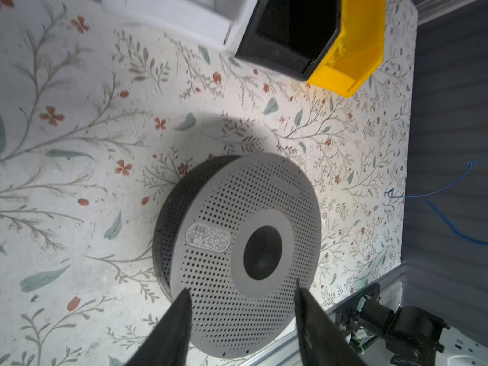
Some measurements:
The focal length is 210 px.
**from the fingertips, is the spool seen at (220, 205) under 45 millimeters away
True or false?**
false

